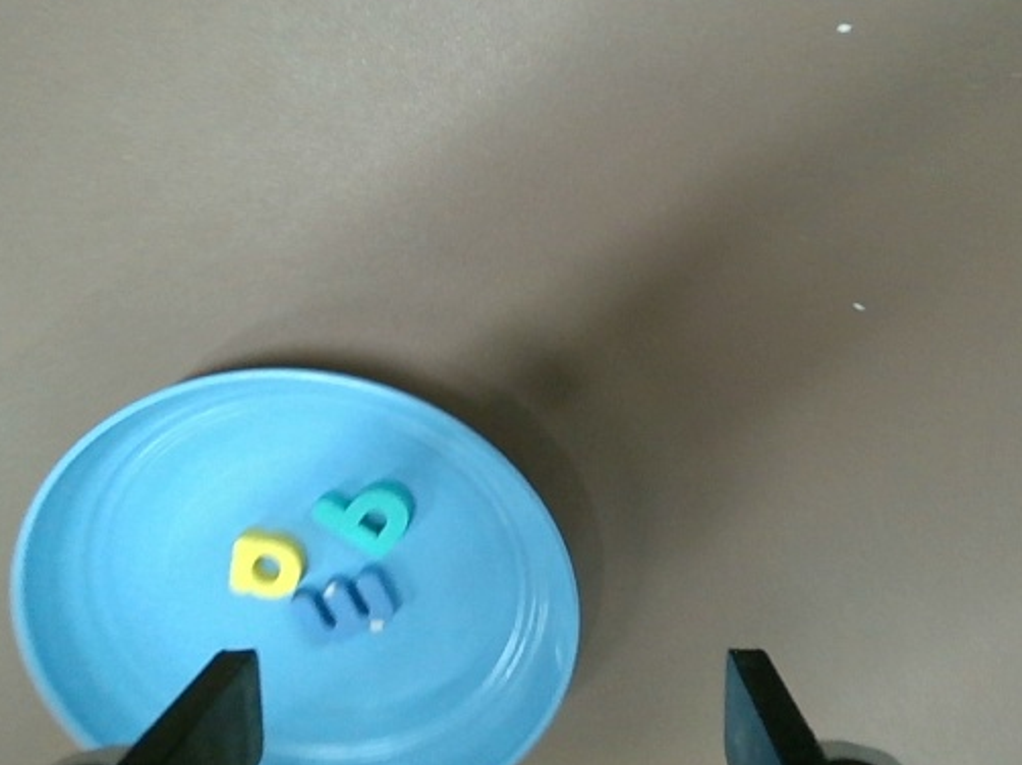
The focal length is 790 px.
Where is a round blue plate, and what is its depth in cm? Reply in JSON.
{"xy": [112, 481], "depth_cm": 26.8}
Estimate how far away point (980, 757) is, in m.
0.347
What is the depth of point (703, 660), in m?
0.322
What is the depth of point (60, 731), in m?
0.318
